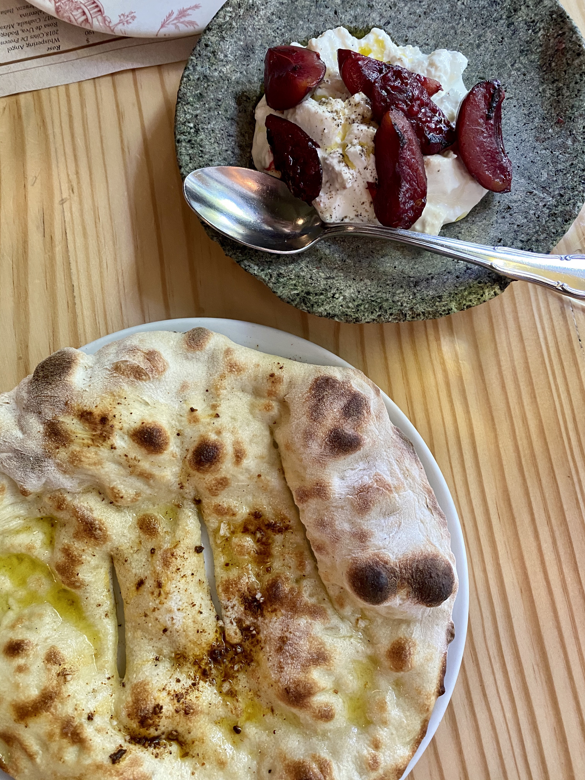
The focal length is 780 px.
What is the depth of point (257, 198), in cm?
36.8
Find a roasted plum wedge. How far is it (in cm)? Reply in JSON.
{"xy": [398, 172], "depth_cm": 34.1}
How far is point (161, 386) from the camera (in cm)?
32.0
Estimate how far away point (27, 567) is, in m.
0.316
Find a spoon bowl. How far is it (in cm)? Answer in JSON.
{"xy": [252, 209], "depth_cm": 36.6}
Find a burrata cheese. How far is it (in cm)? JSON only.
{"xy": [359, 130], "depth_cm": 35.2}
